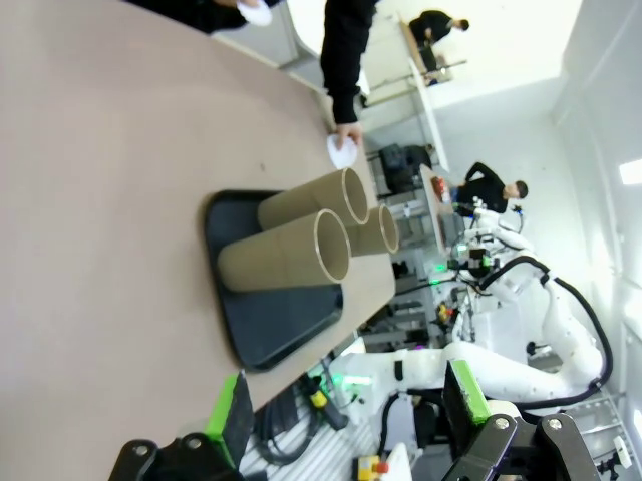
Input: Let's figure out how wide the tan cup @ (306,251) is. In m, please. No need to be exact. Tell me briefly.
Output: Side to side, the width of the tan cup @ (306,251) is about 0.07 metres.
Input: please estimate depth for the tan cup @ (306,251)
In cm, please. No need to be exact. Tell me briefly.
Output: From the lens, the tan cup @ (306,251) is about 39 centimetres away.
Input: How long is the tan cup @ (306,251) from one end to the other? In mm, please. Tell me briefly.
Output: Physically, the tan cup @ (306,251) is about 167 millimetres in length.
